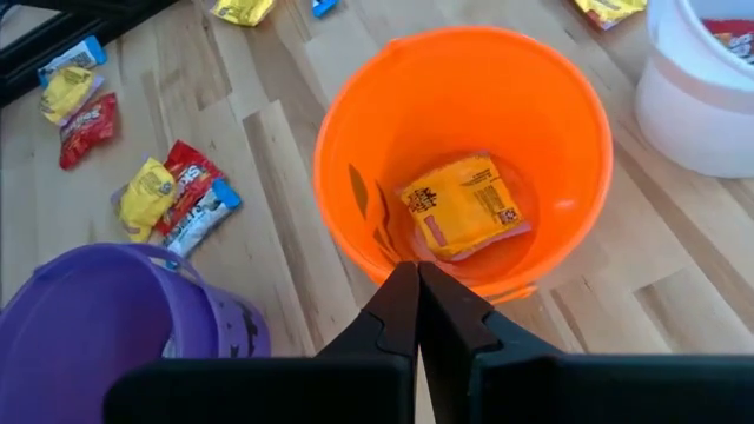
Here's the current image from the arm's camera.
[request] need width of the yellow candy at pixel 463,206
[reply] 7.6 centimetres
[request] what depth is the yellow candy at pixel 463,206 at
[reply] 28.2 centimetres
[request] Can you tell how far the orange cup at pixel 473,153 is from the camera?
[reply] 30.0 centimetres
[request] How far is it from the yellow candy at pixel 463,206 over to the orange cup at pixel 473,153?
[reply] 4.7 centimetres
